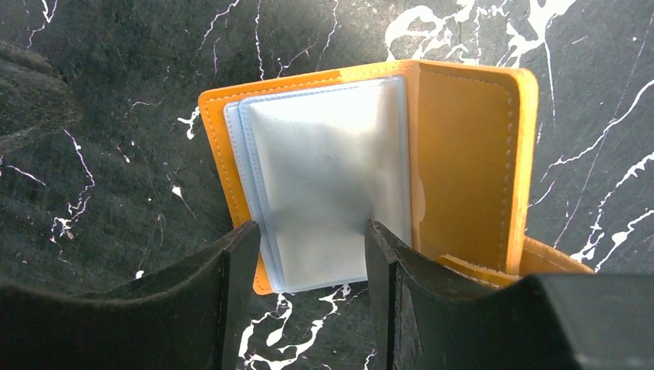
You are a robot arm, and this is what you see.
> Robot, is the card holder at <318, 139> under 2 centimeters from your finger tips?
no
